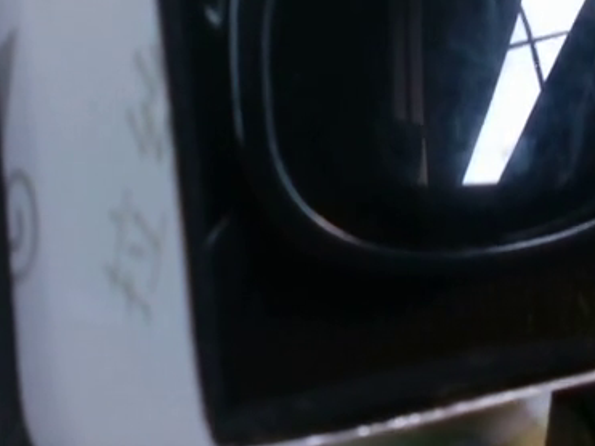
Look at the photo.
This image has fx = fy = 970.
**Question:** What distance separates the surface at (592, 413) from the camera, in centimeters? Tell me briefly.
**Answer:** The camera sees the surface at (592, 413) at a depth of 10.1 centimeters.

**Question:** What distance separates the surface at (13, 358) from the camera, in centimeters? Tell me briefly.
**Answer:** The camera sees the surface at (13, 358) at a depth of 9.2 centimeters.

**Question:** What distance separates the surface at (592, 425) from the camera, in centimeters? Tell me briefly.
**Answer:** The camera sees the surface at (592, 425) at a depth of 9.8 centimeters.

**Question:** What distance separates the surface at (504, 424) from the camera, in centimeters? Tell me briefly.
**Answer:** The camera sees the surface at (504, 424) at a depth of 12.7 centimeters.

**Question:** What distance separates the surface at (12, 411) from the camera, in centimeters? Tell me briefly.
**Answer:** The camera sees the surface at (12, 411) at a depth of 9.3 centimeters.

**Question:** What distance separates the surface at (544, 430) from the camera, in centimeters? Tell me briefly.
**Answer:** The camera sees the surface at (544, 430) at a depth of 13.0 centimeters.

